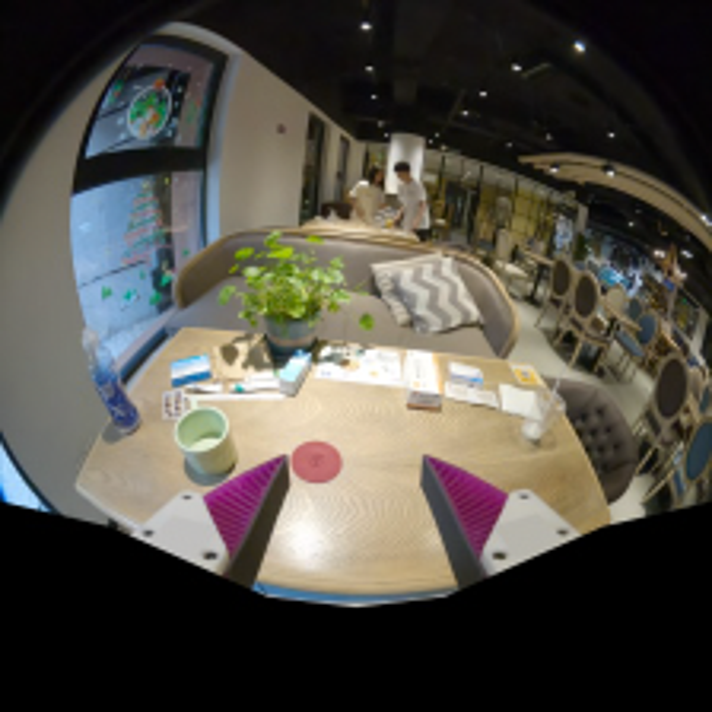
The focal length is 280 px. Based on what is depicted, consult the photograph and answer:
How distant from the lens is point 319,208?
4.21 meters

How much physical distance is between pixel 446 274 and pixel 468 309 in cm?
22.9

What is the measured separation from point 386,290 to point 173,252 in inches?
53.62

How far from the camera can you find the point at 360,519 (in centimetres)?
38.2

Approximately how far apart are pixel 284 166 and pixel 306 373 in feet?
9.25

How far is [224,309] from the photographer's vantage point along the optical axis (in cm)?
125.9

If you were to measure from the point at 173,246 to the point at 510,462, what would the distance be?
1.95 m

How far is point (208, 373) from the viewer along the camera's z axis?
0.60 metres

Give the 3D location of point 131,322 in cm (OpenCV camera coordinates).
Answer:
(-123.7, -17.4, 112.8)

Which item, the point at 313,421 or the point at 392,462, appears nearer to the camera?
the point at 392,462

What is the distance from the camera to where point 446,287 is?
1.41 metres

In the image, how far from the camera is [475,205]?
5166 millimetres

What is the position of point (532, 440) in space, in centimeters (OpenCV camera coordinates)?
(41.6, 20.4, 54.2)

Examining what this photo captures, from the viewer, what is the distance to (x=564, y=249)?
4.69 m

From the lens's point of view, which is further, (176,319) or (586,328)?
(586,328)

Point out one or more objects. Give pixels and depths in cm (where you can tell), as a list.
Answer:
- green cup [205,443]
- potted green plant [287,290]: 59.3 cm
- wooden table [367,510]: 39.7 cm
- person [411,198]
- small red coaster [316,462]: 46.6 cm

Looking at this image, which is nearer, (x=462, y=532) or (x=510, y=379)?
(x=462, y=532)

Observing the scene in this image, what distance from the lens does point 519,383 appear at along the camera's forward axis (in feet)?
2.38
